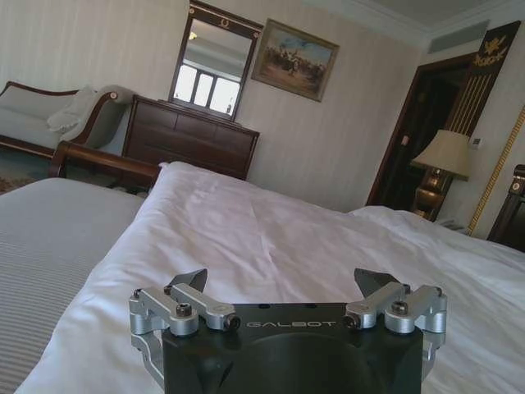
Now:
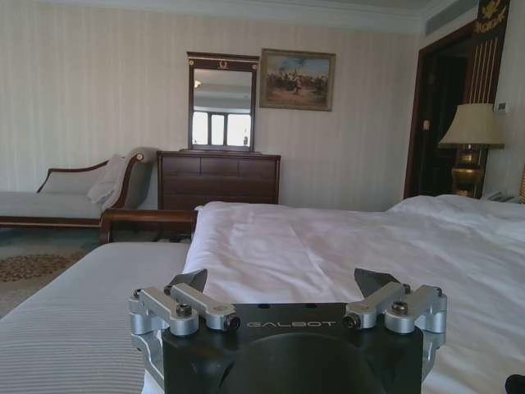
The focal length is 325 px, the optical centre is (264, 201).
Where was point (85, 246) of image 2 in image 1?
[32, 175]
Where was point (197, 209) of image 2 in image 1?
[161, 165]
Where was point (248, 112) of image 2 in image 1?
[238, 81]
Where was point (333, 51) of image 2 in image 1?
[337, 42]
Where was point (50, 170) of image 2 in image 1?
[9, 83]
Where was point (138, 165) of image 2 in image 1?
[109, 104]
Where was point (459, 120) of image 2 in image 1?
[436, 144]
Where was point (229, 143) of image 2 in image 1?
[211, 106]
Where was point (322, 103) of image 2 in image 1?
[314, 92]
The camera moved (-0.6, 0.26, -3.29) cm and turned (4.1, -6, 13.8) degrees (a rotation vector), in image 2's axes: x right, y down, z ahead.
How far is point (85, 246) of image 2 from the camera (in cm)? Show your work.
In image 1: (32, 175)
Lens distortion: small
With the camera's turn undone = (32, 175) rotated by (-4.1, 6, -13.8) degrees = (82, 248)
Shift in x = 82 - 85 = -3 px, too small to triangulate
Depth by eye ≈ 285.8 cm
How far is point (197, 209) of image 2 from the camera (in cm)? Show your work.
In image 1: (161, 165)
Lens distortion: small
With the camera's turn undone = (161, 165) rotated by (-4.1, 6, -13.8) degrees = (195, 210)
Shift in x = 195 - 197 = -2 px, too small to triangulate
Depth by eye ≈ 168.3 cm
